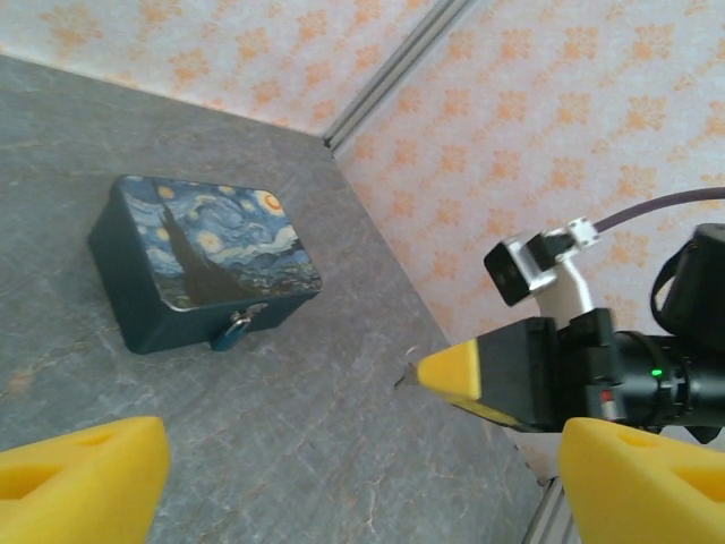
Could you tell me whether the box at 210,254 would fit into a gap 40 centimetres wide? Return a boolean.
true
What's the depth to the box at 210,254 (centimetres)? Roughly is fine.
37
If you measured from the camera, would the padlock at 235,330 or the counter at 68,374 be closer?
counter
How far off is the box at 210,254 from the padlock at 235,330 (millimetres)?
74
